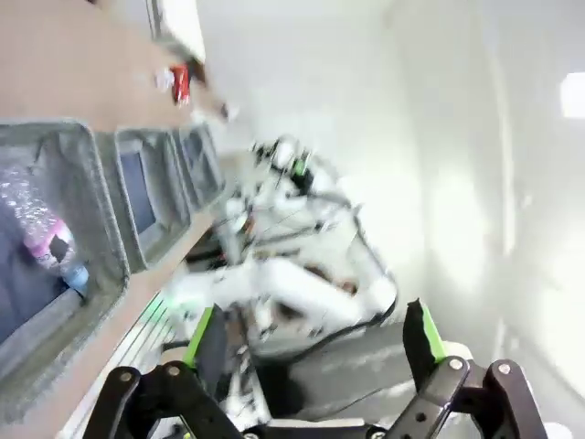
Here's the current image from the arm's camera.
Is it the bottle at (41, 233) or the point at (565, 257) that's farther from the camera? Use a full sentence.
Between the bottle at (41, 233) and the point at (565, 257), the object deeper in the scene is the point at (565, 257).

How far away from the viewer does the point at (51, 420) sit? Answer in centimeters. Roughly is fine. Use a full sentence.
Along the camera's viewing axis, the point at (51, 420) is 25 centimeters out.

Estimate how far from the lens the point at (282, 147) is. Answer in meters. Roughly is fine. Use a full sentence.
Seen from the camera, the point at (282, 147) lies at a depth of 2.06 meters.

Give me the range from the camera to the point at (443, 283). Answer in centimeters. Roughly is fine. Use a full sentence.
The estimated depth of the point at (443, 283) from the camera is 330 centimeters.

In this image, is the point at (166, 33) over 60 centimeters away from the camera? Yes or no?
yes

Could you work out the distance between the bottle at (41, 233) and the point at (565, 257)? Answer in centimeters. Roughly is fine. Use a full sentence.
The Euclidean distance from the bottle at (41, 233) to the point at (565, 257) measures 233 centimeters.

